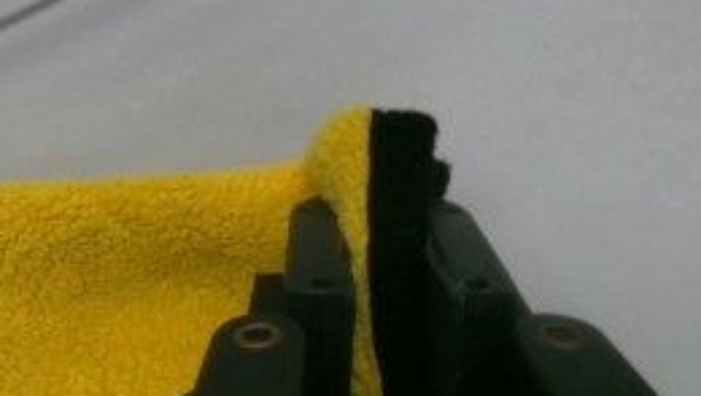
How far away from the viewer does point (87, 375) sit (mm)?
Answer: Roughly 94 millimetres.
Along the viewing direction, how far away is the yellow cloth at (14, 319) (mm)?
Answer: Roughly 96 millimetres.
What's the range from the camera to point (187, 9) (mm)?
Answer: Roughly 152 millimetres.
